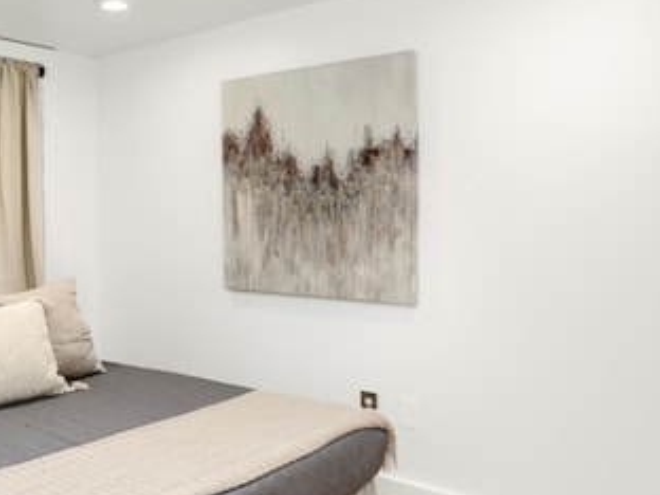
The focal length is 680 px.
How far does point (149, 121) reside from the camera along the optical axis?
4.02 metres

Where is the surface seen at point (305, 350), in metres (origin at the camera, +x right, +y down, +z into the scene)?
(-0.14, 0.52, 3.46)

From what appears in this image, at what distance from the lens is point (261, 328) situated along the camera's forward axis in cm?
361

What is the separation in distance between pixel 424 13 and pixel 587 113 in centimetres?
83

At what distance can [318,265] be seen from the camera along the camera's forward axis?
3356 millimetres

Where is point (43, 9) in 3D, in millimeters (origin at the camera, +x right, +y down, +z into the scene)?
(-1435, -1191, 3227)

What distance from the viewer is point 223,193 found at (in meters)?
3.69

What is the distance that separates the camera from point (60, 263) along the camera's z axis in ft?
13.4

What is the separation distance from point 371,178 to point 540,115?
2.52 ft

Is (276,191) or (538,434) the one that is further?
(276,191)

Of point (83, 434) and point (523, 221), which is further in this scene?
point (523, 221)

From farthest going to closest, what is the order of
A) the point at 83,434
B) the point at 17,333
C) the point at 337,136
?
the point at 337,136, the point at 17,333, the point at 83,434

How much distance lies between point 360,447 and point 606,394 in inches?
38.9

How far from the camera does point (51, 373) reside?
275cm

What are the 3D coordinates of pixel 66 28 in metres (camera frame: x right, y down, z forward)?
(-1.45, -1.21, 3.58)

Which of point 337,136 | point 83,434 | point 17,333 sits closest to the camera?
point 83,434

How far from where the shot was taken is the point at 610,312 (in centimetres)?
271

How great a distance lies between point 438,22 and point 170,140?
171 cm

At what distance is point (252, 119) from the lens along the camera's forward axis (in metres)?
3.53

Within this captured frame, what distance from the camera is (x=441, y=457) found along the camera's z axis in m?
3.10

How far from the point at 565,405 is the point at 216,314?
1843 mm

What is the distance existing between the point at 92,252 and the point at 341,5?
2251 millimetres

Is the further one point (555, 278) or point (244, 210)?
point (244, 210)
